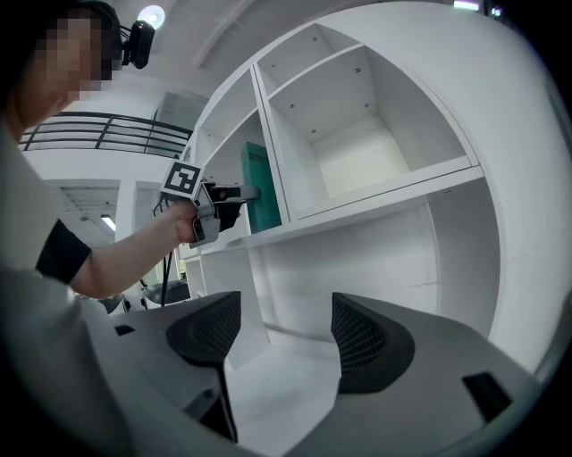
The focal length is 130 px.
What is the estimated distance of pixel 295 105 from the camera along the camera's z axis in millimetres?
282

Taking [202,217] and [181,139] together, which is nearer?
[202,217]

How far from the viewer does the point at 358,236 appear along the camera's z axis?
39.8cm

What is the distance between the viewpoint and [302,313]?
52.8 cm

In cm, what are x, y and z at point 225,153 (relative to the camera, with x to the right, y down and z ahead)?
(-20.5, -25.6, 41.1)

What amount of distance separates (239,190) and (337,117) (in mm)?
374

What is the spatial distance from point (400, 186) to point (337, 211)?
3.45 inches

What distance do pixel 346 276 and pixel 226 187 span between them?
1.444 ft

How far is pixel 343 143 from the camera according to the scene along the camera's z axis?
38.9 centimetres

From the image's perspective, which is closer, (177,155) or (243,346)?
(243,346)

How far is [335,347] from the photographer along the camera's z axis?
394 mm

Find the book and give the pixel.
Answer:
(262, 186)

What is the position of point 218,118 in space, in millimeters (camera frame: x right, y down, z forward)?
(-332, -543, 524)

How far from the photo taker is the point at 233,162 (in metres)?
0.47

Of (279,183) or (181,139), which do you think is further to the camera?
(181,139)

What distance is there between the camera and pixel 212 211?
8.84 inches

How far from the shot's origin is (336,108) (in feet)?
0.98

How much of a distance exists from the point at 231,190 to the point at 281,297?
545mm
